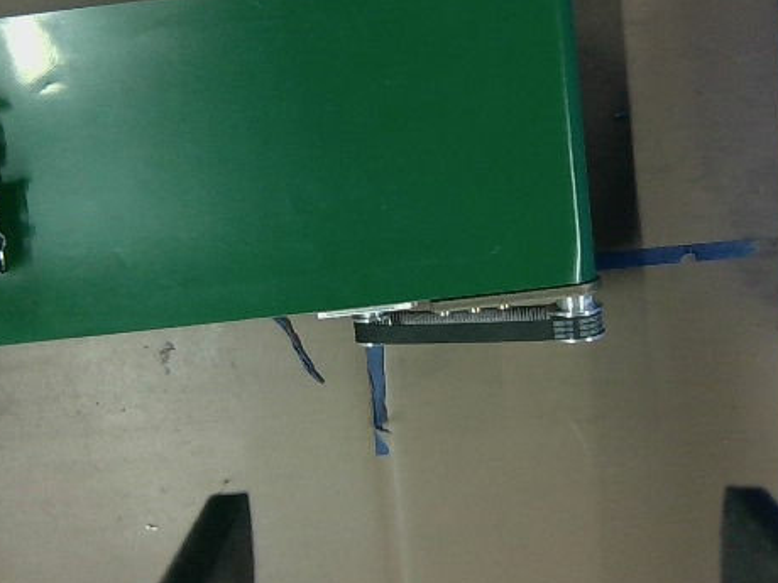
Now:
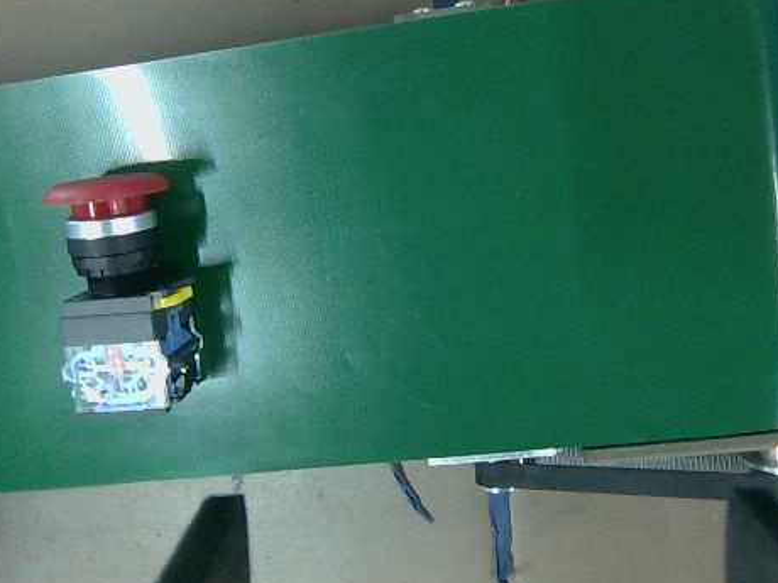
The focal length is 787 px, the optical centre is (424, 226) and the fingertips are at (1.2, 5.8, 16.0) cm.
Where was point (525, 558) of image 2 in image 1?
[396, 408]
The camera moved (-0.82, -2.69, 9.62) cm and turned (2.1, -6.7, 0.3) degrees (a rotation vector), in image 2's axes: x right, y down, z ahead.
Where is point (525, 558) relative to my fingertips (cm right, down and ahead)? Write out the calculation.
In image 1: (396, 408)
Lens distortion: small
Without the rotation = (396, 408) rotated by (-2.1, 6.7, -0.3) degrees = (489, 439)
Shift in y = 439 − 558 = -119 px
Pixels from centre = 439 − 226 = 213 px
Depth = (focal length × move down − pixels from centre × move ahead) / shift = (787 × (-2.69) − 213 × 9.62) / (-119) = (-2117.03 − 2049.06) / (-119) = -4166.09 / (-119) = 35.0 cm
Right of the camera = (x − centre x) × depth / focal length = (525 − 424) × 35.0 / 787 = 4.5 cm
Down from the camera = (y − centre y) × depth / focal length = (558 − 226) × 35.0 / 787 = 14.8 cm
Offset = (right, down, depth) − fingertips = (4.5, 14.8, 35.0) − (1.2, 5.8, 16.0) = (3.3, 9.0, 19.0) cm
Would the fingertips close on that exact spot? no
